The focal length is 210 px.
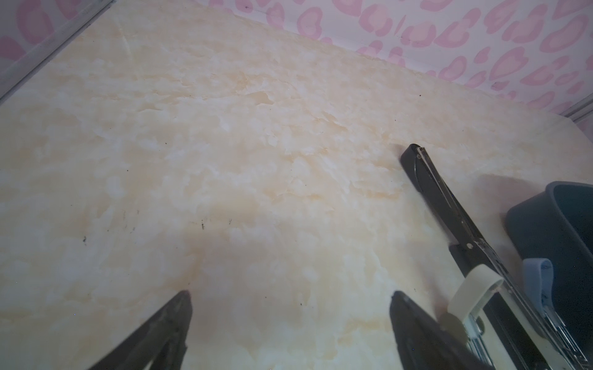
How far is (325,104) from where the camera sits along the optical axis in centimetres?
35.0

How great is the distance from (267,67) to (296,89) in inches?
2.62

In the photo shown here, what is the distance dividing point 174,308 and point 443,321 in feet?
0.857

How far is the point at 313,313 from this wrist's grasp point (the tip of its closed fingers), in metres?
0.119

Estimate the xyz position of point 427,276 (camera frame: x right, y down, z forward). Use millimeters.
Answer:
(160, 100, 239)

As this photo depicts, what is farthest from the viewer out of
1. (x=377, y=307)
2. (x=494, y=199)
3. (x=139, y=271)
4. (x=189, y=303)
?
(x=494, y=199)

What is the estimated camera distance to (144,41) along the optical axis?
0.320m

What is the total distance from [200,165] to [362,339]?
23.4cm

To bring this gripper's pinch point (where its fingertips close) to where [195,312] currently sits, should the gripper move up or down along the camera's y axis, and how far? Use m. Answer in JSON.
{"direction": "down", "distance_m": 0.049}

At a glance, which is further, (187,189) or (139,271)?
(187,189)

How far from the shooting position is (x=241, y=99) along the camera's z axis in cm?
30.7

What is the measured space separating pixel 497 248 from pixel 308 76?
377mm

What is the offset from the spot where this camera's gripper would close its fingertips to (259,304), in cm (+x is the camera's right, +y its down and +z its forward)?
(-2.5, 5.0, 9.2)

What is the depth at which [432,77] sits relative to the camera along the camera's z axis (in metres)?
0.498

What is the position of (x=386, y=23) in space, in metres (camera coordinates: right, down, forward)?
(0.215, -0.330, 0.453)

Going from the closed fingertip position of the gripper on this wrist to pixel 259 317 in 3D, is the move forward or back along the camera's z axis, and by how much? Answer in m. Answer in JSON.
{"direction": "forward", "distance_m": 0.087}

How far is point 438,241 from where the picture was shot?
0.873 ft

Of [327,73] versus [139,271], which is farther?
[327,73]

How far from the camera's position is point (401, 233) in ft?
0.847

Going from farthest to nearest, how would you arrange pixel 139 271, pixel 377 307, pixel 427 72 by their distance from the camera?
pixel 427 72 > pixel 377 307 > pixel 139 271

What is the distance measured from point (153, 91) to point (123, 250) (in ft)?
0.649

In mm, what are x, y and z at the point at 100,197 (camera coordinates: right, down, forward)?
(-180, 11, 198)

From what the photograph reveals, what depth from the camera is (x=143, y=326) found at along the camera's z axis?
0.238 ft

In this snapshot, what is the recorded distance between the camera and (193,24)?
1.220ft

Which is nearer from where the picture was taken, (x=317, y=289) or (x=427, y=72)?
(x=317, y=289)

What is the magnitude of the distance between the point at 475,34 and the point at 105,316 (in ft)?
2.475

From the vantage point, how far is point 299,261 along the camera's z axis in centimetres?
21.3
